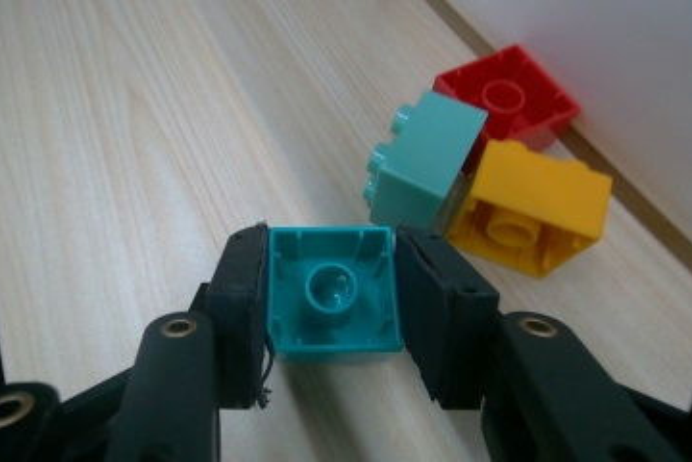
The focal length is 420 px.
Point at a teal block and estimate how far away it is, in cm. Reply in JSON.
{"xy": [414, 166], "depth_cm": 11.0}
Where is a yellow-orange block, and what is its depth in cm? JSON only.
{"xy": [529, 220], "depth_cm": 10.8}
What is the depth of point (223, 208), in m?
0.14
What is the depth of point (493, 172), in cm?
10.8
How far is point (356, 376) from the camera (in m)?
0.12
